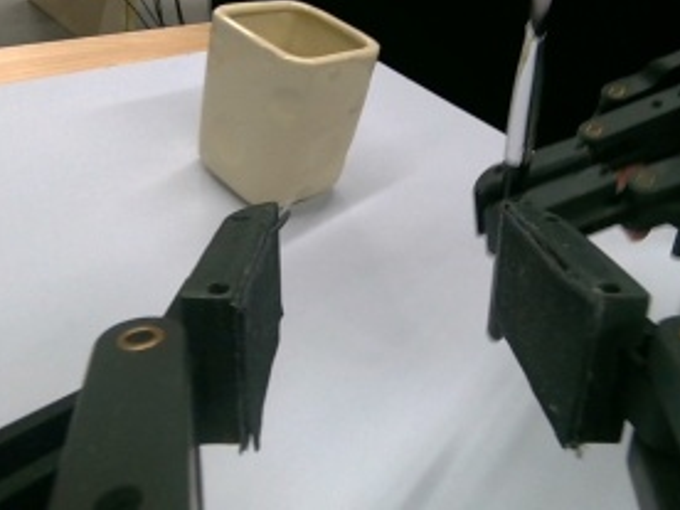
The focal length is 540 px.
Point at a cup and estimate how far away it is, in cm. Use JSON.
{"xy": [294, 60], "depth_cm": 27.5}
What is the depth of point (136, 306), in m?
0.263
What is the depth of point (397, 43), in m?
1.113
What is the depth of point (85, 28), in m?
1.713
